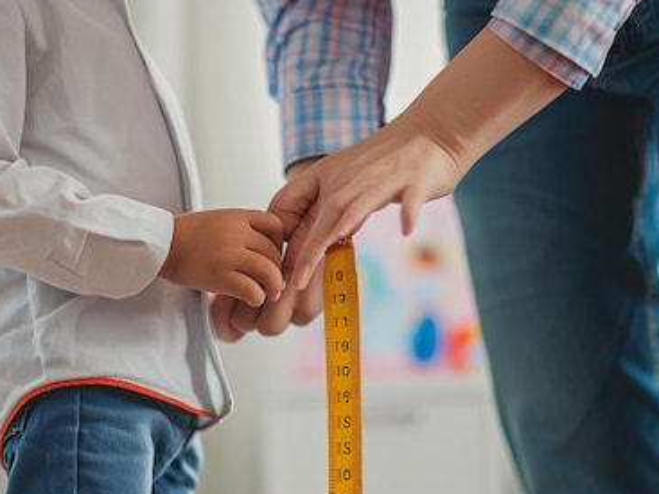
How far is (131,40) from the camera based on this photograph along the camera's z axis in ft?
4.15

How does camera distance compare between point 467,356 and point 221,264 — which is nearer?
point 221,264

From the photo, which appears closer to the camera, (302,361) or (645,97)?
(645,97)

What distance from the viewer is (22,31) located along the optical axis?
1133mm

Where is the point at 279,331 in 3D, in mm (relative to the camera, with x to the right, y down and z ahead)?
(-50, 85, 1292)

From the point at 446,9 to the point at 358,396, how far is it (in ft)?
1.58

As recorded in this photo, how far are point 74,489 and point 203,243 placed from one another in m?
0.23

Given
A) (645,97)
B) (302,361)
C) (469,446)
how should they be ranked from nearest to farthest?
(645,97)
(469,446)
(302,361)

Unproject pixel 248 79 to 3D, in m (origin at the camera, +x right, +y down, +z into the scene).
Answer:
(-0.20, -0.42, 3.26)

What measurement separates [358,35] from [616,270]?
1.23 ft

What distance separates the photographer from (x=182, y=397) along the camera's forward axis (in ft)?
3.76

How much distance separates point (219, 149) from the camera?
3257mm

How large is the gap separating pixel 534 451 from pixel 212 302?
39 cm

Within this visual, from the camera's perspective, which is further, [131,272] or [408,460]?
[408,460]

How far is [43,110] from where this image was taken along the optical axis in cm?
115

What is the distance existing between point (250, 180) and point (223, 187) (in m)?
0.07

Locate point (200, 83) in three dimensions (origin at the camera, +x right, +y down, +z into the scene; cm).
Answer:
(-33, -41, 327)

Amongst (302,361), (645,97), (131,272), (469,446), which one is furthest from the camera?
(302,361)

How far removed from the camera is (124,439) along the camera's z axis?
3.55ft

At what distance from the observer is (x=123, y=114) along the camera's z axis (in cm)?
119

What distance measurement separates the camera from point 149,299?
45.1 inches

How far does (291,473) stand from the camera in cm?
272

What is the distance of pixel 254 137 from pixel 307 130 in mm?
1897
